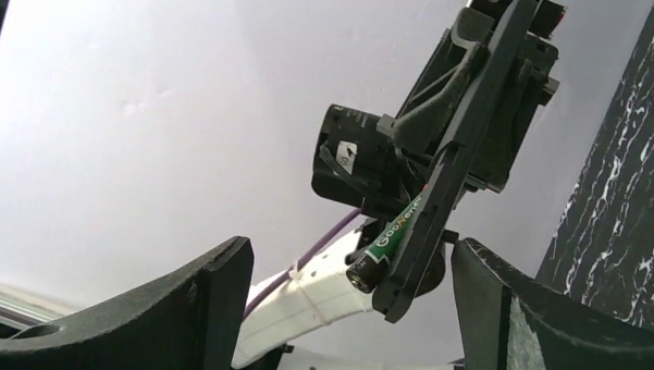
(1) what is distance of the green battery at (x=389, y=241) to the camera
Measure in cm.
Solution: approx. 14.8 centimetres
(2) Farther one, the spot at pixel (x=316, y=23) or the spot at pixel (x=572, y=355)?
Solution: the spot at pixel (x=316, y=23)
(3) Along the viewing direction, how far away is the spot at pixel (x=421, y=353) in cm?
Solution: approx. 79.1 centimetres
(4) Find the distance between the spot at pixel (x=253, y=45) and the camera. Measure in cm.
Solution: approx. 76.5 centimetres
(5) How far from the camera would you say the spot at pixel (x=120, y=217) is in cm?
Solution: approx. 82.2 centimetres
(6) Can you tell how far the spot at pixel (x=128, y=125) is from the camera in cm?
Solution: approx. 80.2 centimetres
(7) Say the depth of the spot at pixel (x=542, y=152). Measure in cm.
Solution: approx. 73.0 centimetres
